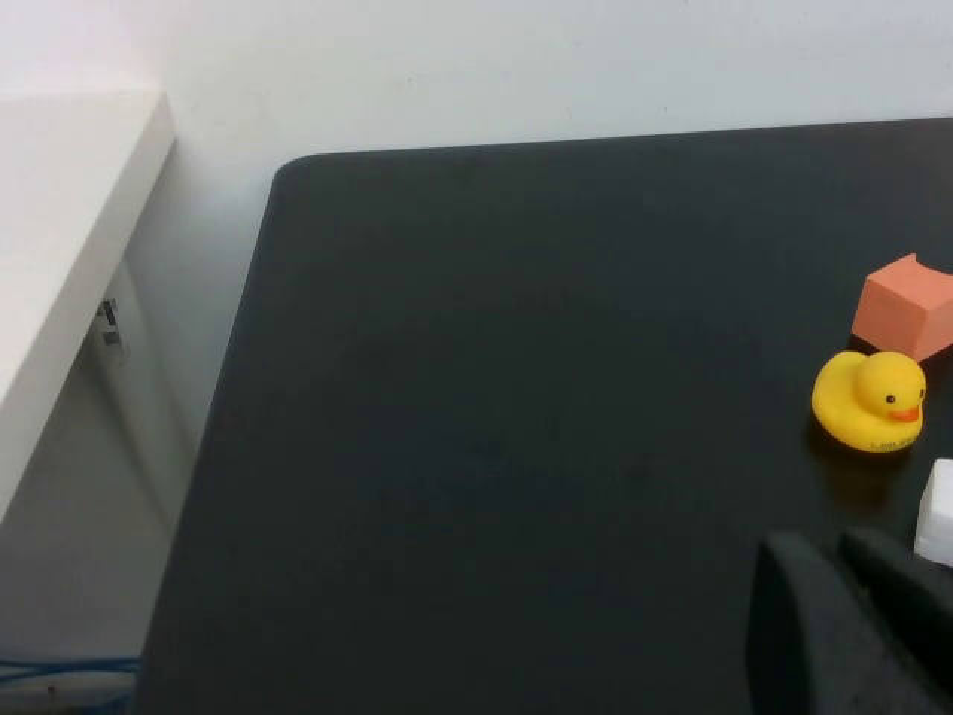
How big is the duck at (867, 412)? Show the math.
True size: about 4.6 cm
Opposite edges: (866, 452), (870, 355)
Size in pixels = sqrt((870 - 866)^2 + (452 - 355)^2) = 97 px
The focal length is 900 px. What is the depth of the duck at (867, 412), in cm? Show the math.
Depth = focal length * true size / size in pixels = 900 * 4.6 / 97 = 42.7 cm
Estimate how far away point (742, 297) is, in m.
0.517
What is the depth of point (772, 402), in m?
0.448
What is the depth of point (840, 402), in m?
0.426
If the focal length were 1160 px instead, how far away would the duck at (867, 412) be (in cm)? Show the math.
Depth = focal length * true size / size in pixels = 1160 * 4.6 / 97 = 55.0 cm
